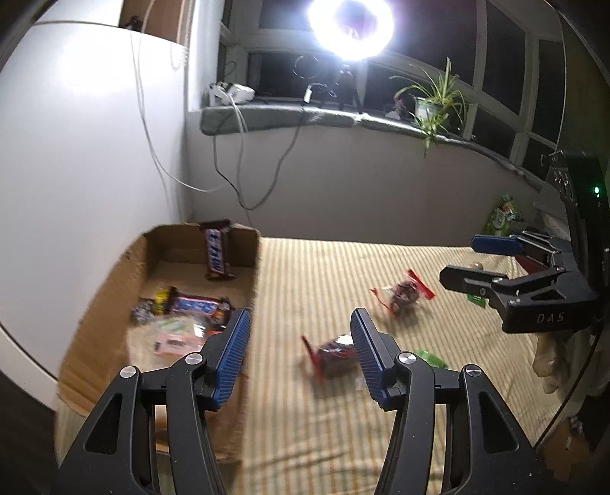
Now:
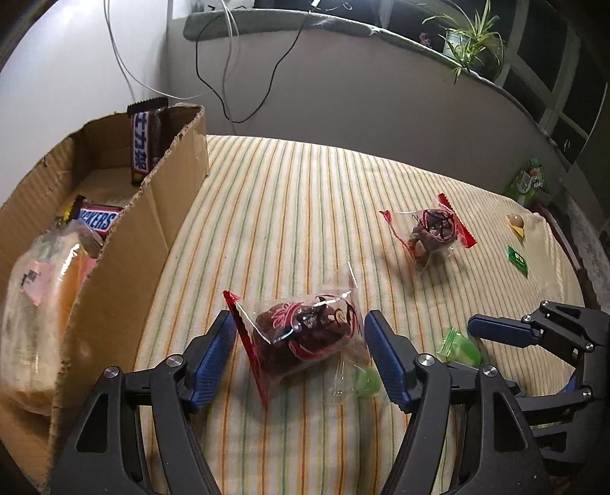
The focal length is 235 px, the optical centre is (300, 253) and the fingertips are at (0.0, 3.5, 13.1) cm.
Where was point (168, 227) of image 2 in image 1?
[255, 311]
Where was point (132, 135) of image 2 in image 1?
[207, 246]
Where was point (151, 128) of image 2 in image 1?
[223, 243]
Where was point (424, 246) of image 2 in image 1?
[398, 305]
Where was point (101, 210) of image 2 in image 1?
[200, 300]
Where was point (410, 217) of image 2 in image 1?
[389, 290]
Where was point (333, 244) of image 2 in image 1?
[346, 312]
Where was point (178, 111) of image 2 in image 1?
[240, 231]
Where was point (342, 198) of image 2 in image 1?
[347, 282]
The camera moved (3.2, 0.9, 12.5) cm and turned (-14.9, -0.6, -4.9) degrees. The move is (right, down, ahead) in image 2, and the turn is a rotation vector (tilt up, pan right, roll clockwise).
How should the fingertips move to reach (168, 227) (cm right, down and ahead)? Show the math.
Match in image 1: (255, 311)
Lens distortion: too large to triangulate
Estimated depth ≈ 12.7 cm
Right of the camera ≈ -8.1 cm
Down from the camera ≈ -1.6 cm
Offset = (right, down, depth) - fingertips = (-8.1, -1.6, 12.7) - (0.0, 3.5, 13.1) = (-8.1, -5.1, -0.4) cm
Is that point where the fingertips would close? no
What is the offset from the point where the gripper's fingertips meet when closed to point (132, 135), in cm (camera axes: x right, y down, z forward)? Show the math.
Match in image 1: (207, 246)
Lens distortion: too large to triangulate
Estimated depth ≈ 14.0 cm
Right of the camera ≈ -14.0 cm
Down from the camera ≈ -9.8 cm
Offset = (right, down, depth) - fingertips = (-14.0, -9.8, 14.0) - (0.0, 3.5, 13.1) = (-14.0, -13.3, 0.9) cm
Is that point where the fingertips would close? no
